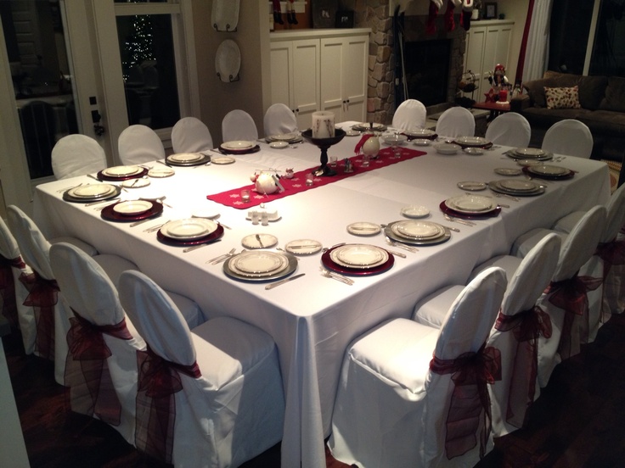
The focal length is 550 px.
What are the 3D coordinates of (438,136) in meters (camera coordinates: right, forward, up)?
(0.89, 3.90, 0.69)

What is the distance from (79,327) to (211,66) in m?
3.54

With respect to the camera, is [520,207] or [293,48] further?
[293,48]

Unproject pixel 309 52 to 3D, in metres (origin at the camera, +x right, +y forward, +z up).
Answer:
(-0.03, 5.16, 1.70)

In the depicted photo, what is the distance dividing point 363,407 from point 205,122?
387 centimetres

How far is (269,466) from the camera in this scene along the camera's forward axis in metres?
2.04

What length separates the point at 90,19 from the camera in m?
4.14

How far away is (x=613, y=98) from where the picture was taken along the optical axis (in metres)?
6.38

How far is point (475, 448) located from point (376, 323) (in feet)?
1.84

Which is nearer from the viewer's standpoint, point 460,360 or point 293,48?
point 460,360

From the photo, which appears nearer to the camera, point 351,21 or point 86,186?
point 86,186

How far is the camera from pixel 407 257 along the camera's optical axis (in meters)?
2.05

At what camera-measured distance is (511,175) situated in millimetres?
2992

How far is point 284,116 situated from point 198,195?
71.7 inches

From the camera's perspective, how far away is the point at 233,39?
15.9 ft

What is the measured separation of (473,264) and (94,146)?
2.42 m

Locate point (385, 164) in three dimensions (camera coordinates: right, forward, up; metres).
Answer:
(0.43, 3.24, 0.41)

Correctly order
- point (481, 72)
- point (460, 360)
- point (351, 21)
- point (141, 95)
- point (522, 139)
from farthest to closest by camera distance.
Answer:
point (481, 72)
point (351, 21)
point (141, 95)
point (522, 139)
point (460, 360)

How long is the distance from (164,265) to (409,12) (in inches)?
195

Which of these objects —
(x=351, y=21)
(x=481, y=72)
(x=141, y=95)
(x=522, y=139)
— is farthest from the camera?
(x=481, y=72)

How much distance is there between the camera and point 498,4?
26.3 ft

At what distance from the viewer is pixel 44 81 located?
4086mm

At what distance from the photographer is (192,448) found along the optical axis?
1881mm
